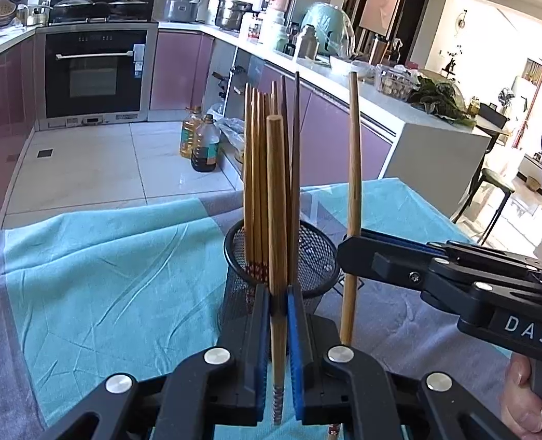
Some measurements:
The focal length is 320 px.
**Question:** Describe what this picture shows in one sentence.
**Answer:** A black gripper reaches toward a black mesh cup of thin wooden sticks on a teal and grey cloth, with a kitchen with purple cabinets and a built-in oven in the background.

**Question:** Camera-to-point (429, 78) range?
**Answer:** 92.4 cm

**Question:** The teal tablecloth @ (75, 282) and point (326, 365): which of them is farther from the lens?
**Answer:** the teal tablecloth @ (75, 282)

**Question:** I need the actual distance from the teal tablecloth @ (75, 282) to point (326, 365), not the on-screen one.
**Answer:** 25.6 cm

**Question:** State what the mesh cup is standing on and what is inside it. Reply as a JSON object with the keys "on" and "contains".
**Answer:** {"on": "teal and grey cloth", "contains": "thin wooden sticks"}

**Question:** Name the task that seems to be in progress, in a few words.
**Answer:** Moving wooden sticks into or out of a cup

